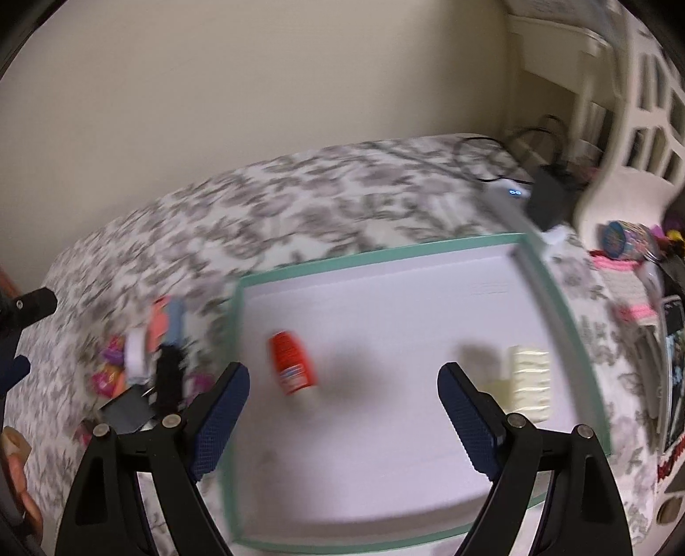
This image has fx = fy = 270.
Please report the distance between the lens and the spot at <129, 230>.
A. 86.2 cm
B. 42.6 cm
B.
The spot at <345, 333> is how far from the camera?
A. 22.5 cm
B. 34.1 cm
A.
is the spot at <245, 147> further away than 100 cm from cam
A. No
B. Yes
A.
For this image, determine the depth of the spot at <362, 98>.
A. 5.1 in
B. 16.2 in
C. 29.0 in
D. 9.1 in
B.
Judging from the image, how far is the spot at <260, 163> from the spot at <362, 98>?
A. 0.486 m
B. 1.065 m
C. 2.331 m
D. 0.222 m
D.
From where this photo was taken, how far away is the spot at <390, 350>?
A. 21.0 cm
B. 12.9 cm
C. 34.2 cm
A.
